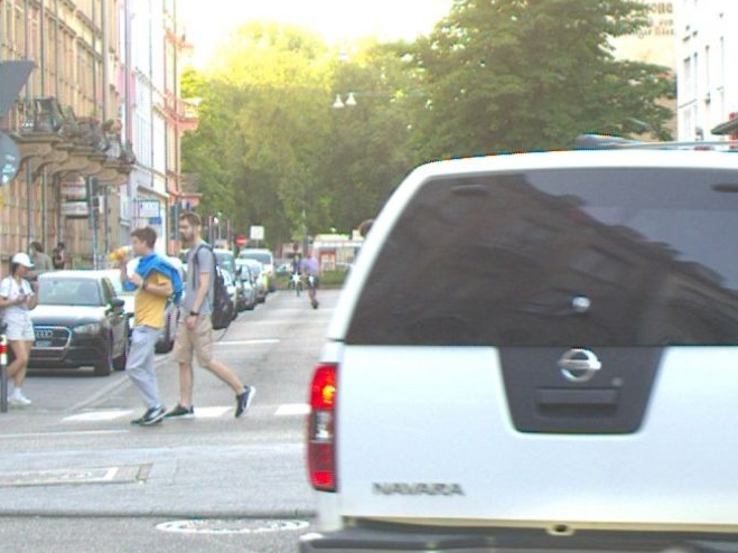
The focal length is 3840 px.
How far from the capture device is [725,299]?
1087cm

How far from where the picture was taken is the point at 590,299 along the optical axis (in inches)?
432

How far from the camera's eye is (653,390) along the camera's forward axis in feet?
35.6

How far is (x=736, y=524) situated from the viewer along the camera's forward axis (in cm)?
1078

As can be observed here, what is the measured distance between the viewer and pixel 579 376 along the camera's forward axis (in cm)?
1087

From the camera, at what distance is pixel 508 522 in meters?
11.0

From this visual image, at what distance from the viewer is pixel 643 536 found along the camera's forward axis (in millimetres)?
10930

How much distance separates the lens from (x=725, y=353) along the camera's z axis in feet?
35.5

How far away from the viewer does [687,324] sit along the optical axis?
10888mm
